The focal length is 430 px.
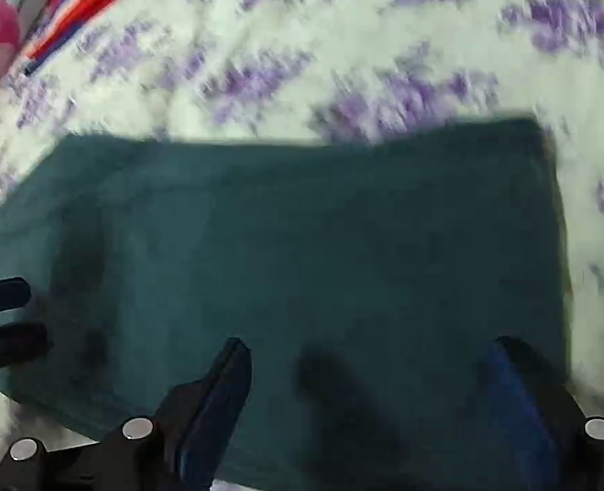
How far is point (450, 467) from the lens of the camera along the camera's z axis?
110mm

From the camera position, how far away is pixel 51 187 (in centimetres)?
25.4

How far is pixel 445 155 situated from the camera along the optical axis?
14.3cm

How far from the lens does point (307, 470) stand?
0.131m

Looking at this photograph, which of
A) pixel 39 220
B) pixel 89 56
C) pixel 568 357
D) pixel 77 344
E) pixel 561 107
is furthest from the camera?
pixel 89 56

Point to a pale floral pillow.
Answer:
(1, 8)

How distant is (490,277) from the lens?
12.2cm

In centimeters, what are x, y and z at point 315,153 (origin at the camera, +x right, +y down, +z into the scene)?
(0.5, -3.8, 17.1)

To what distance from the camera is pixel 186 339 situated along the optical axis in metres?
0.170

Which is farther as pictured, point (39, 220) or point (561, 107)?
point (39, 220)

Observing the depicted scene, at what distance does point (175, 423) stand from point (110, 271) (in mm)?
145

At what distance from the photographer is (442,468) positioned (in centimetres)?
11.1

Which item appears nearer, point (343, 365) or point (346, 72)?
point (343, 365)

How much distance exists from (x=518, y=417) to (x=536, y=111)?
11.3cm

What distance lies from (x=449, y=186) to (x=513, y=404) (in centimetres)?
7.9

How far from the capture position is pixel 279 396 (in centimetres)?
14.4

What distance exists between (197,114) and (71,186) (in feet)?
0.324

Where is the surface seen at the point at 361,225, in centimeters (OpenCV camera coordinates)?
(2.1, -0.7, 15.0)
